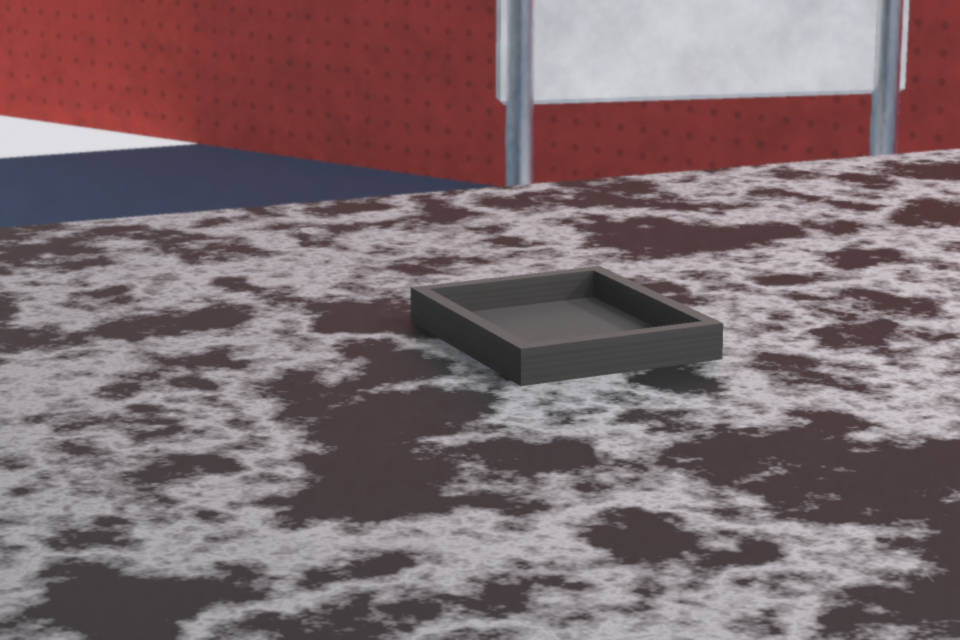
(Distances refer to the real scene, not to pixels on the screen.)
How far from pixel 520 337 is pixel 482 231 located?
0.198 metres

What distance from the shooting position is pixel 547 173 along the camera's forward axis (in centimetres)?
498.4

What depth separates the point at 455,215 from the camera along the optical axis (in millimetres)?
1192

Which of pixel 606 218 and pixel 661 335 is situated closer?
pixel 661 335

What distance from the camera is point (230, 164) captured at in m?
5.268

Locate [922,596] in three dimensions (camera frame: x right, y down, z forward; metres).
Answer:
(0.128, 0.080, 0.710)

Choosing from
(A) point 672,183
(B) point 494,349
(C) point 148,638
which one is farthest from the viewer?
(A) point 672,183

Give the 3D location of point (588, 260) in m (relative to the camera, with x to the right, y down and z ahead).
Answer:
(0.049, -0.027, 1.104)

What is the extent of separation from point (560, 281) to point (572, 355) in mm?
105

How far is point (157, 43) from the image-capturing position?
5494mm

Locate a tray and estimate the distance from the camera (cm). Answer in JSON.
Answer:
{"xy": [565, 325], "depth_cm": 98.5}

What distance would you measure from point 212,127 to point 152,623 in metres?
4.822

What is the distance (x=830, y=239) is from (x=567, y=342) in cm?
26.6

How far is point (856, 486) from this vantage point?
0.804m

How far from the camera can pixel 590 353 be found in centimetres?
92.2

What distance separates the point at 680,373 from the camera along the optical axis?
0.930 meters

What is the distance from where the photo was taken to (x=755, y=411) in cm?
88.3
